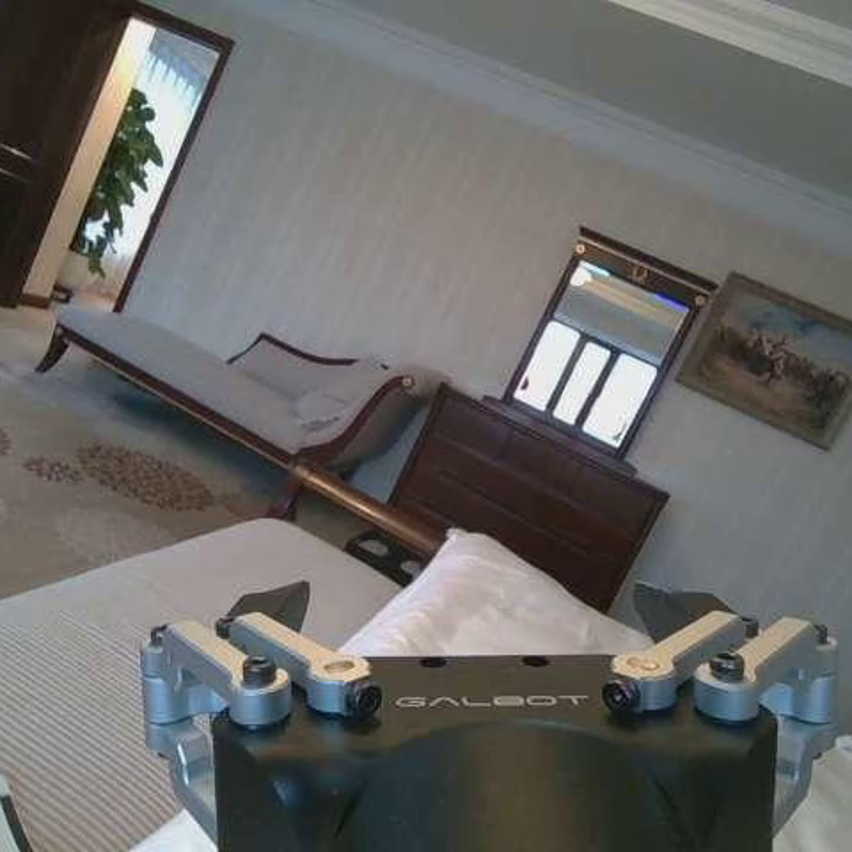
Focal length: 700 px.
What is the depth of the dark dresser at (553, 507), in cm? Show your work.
True size ≈ 112.2 cm
Edge pixels: (420, 440), (637, 549)
Apparent size = √((637 − 420)² + (549 − 440)²) = 243 px
Depth = focal length × true size ÷ apparent size = 700 × 112.2 ÷ 243 = 323.2 cm
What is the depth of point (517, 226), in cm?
371.7
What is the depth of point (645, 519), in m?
3.153
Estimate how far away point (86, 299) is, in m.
5.224
